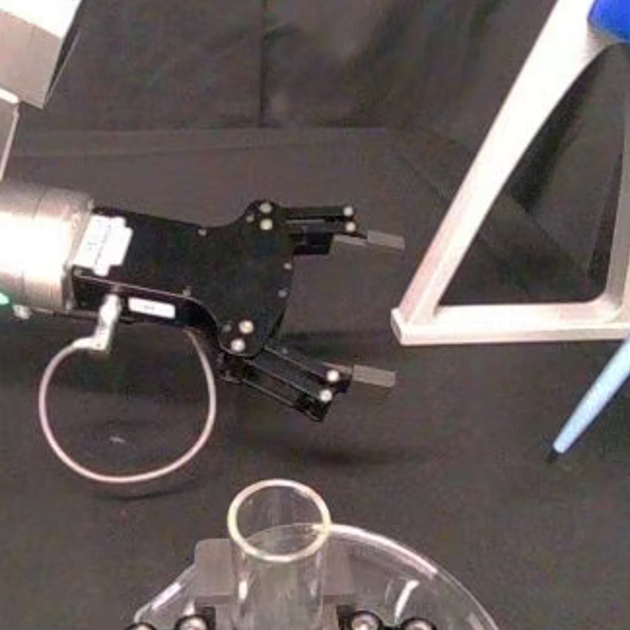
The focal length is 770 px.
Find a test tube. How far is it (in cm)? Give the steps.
Pixel: (277, 518)
Edge pixels: (234, 599), (322, 597)
Size in the image = sqrt((322 - 234)^2 + (599 - 597)^2) = 88 px
True size ≈ 1.6 cm
Depth = focal length * true size / size in the image = 770 * 1.6 / 88 = 14.0 cm
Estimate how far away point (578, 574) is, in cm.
36.9
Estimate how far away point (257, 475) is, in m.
0.403
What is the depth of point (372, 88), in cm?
75.4
